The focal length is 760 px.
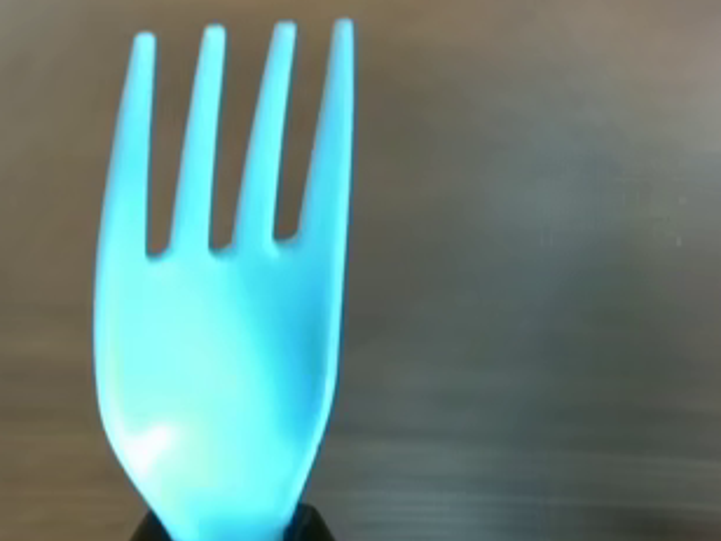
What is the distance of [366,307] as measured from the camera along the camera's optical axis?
0.530 feet

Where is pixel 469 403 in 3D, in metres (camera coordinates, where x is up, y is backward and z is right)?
(-0.030, -0.178, 0.024)

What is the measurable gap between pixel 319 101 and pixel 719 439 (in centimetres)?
13.8

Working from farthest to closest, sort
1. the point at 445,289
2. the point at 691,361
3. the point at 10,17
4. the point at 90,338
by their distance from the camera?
the point at 691,361, the point at 445,289, the point at 90,338, the point at 10,17

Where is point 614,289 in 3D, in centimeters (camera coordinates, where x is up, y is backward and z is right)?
(-0.4, -18.2, 5.6)

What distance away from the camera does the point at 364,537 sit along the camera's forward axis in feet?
0.59

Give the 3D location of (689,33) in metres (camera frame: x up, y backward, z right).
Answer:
(0.049, -0.168, 0.066)

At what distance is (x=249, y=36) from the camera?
137mm

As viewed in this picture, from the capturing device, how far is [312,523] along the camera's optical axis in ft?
0.28

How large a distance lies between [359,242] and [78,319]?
0.06 m

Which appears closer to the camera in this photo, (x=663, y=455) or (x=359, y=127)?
(x=359, y=127)

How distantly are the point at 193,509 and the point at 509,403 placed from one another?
11.1 cm

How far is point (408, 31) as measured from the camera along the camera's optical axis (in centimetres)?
14.7

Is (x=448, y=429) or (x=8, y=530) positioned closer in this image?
(x=8, y=530)

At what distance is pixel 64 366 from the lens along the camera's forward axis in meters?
0.14

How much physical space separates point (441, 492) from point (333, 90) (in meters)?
0.10

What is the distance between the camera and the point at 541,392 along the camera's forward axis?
0.18 m

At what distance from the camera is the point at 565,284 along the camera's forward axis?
0.18m

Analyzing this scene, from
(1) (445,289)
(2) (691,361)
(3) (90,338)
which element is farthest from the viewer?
(2) (691,361)

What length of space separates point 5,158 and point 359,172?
6.7 cm

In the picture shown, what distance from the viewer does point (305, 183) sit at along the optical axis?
0.15 m

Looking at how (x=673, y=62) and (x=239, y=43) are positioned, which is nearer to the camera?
(x=239, y=43)

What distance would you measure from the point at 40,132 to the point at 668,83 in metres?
0.13
